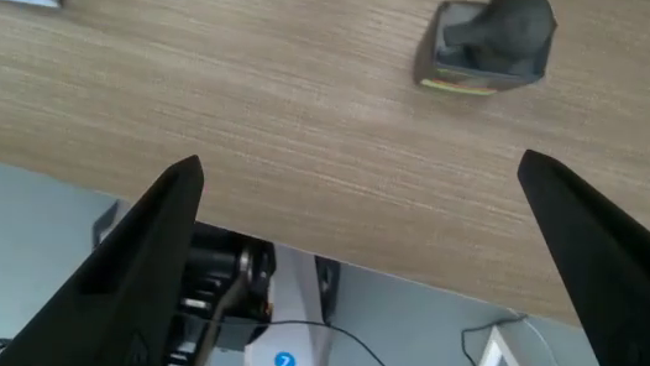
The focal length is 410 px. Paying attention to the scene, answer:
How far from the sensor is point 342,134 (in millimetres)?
329

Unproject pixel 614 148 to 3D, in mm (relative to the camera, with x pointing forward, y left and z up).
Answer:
(318, -230, 27)

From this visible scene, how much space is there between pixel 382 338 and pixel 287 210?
0.885m

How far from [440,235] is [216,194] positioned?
19.2 centimetres

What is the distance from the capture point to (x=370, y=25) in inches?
12.43

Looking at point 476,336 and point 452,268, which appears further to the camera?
point 476,336

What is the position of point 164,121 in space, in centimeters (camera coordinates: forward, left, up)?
(33.9, 13.4, 5.1)

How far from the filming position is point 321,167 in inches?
13.16

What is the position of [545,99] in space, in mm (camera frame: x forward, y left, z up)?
(314, -172, 65)

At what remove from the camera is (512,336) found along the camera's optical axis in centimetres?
104.1

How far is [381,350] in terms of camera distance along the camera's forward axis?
1.109 meters

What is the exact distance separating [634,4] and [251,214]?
0.337 meters

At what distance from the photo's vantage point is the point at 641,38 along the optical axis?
30.2cm

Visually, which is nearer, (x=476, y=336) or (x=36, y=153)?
(x=36, y=153)

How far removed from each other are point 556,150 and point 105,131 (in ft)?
1.225

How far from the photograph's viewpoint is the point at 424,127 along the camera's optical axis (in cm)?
32.4

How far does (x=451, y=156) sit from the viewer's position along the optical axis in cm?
32.6

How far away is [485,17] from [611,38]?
15.2cm

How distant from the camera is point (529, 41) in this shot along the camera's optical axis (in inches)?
8.55

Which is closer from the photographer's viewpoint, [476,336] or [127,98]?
[127,98]

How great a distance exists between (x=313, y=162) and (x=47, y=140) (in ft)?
0.767
